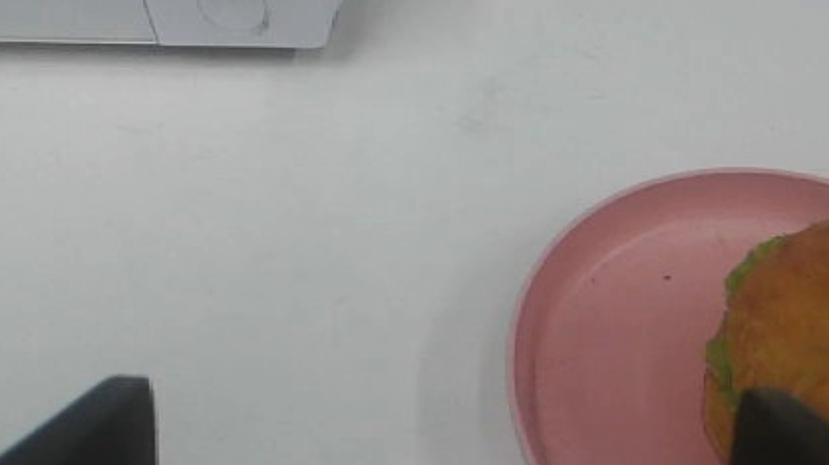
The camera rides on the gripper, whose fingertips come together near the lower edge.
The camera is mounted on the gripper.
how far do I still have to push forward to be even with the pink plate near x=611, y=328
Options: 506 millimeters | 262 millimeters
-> 262 millimeters
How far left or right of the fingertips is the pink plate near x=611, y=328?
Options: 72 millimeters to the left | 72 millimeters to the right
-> 72 millimeters to the right
